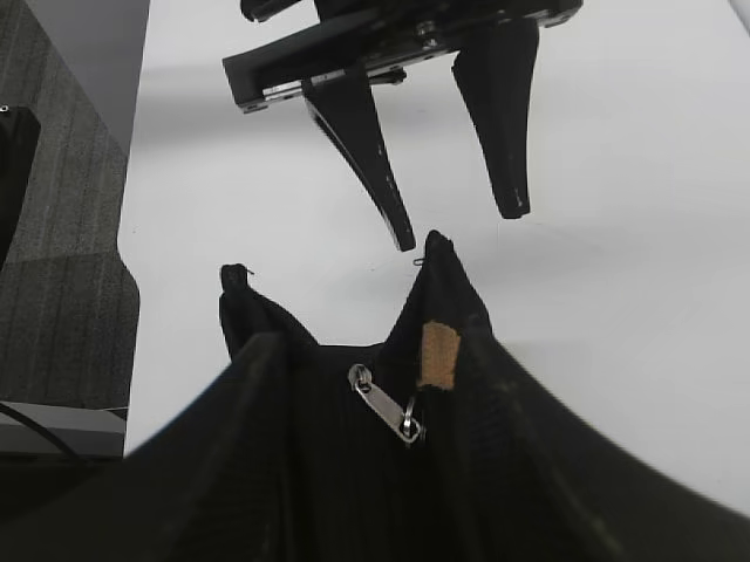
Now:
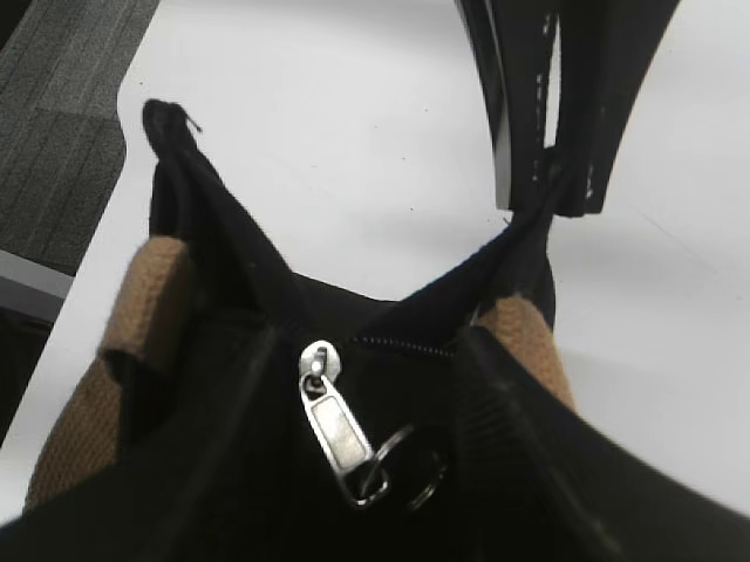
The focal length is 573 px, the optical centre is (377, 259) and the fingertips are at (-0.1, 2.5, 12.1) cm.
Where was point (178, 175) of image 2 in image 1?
[254, 305]
